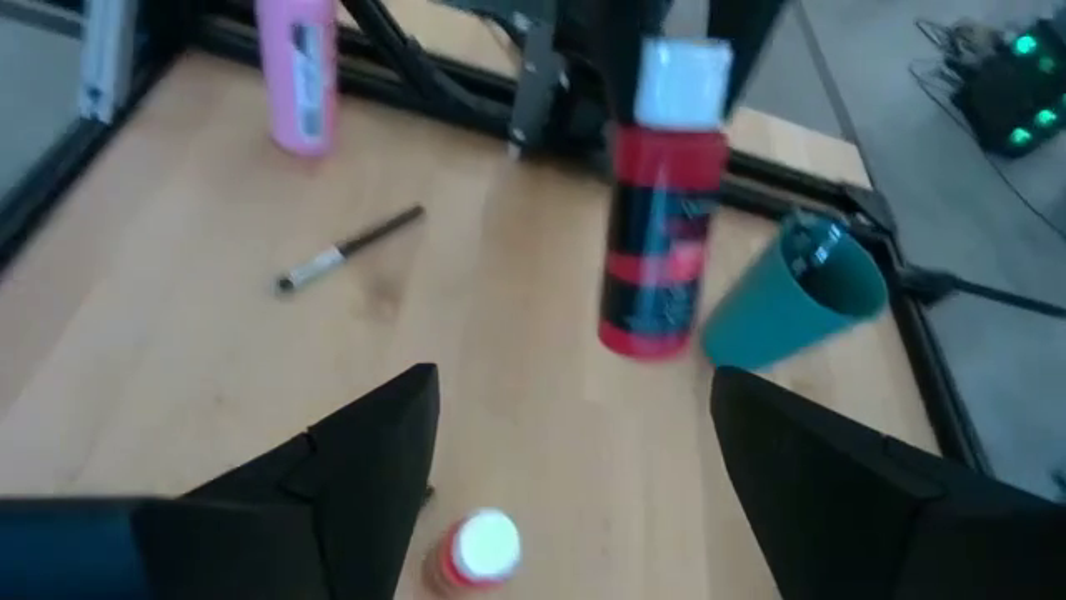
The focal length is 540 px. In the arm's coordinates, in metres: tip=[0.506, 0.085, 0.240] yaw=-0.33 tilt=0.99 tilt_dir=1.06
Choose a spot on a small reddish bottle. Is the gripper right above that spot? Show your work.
Small reddish bottle: at (468, 554)
Where the gripper would land: (458, 538)
Error right in the picture ≈ 0.004 m
Error up in the picture ≈ -0.007 m
Picture right, in the arm's axes = (cos(yaw), sin(yaw)) = (cos(-0.33), sin(-0.33)) = (0.946, -0.324)
Picture up, in the arm's axes = (-sin(yaw), cos(yaw)) = (0.324, 0.946)
Move = error right × picture right + error up × picture up = 0.004 × (0.946, -0.324) + (-0.007) × (0.324, 0.946) = (0.002, -0.008) m
Goal = tip + move = (0.506, 0.085) + (0.002, -0.008) = (0.508, 0.077) m
Length of the move = √(0.002² + (-0.008)²) = 0.008 m
Lined up (within 0.02 m)? 0.008 < 0.02, so yes
